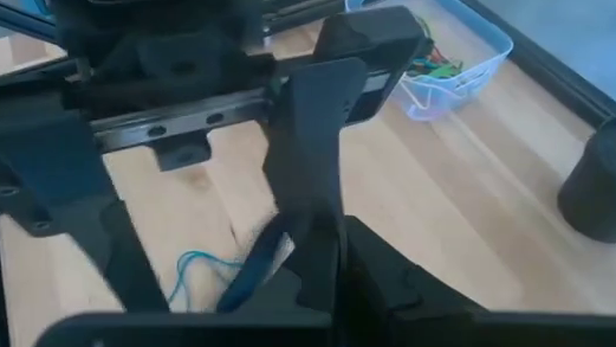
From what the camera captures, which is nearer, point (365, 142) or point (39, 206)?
point (39, 206)

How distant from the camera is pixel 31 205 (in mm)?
106

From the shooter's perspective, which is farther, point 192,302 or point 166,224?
point 166,224

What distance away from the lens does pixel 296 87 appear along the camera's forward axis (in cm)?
11.8

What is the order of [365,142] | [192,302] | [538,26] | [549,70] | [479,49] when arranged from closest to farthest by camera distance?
[192,302] → [365,142] → [549,70] → [479,49] → [538,26]

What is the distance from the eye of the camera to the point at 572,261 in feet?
1.373

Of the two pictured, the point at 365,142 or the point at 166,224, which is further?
the point at 365,142

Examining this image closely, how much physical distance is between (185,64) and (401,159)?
15.51 inches

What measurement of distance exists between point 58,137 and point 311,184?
0.069 meters

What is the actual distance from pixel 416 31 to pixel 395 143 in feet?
1.202

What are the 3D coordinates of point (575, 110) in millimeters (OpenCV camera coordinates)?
(361, -85, 534)

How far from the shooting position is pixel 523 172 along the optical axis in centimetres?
48.0

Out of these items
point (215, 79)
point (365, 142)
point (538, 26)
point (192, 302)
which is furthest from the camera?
point (538, 26)

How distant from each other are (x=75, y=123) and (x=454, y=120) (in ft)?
1.650

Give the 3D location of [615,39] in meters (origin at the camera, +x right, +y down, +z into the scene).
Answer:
(1.489, -0.647, 1.928)

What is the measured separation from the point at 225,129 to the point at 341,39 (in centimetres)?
38.5

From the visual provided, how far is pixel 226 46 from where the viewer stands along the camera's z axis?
125 millimetres

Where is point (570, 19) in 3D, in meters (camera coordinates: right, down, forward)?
(1.331, -0.780, 2.008)

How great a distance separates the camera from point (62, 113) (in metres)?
0.091

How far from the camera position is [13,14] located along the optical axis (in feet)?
1.331

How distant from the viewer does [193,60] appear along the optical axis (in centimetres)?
12.2

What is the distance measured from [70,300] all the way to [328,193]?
0.371m

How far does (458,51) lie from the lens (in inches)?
23.37
